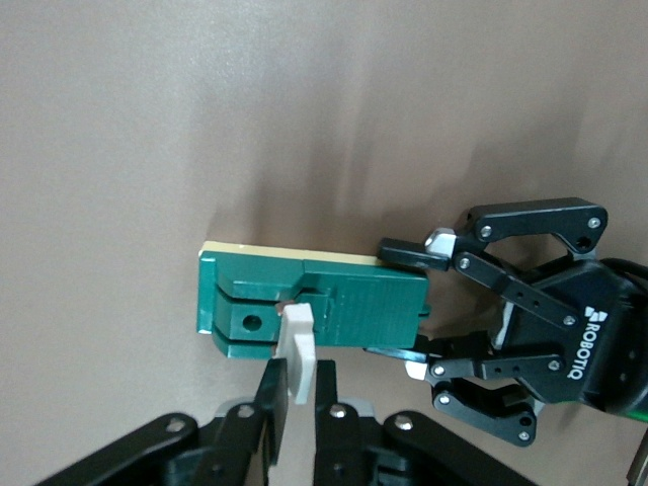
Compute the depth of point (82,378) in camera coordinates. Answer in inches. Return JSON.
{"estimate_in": 9.1}

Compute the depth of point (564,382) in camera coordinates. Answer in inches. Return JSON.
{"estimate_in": 8.0}

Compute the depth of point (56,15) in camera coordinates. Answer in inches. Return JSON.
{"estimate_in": 6.9}

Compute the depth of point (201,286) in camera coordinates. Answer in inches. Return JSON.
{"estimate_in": 7.7}

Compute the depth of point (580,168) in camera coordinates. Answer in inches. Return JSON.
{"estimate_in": 9.2}

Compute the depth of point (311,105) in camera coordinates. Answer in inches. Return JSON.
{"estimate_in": 7.9}

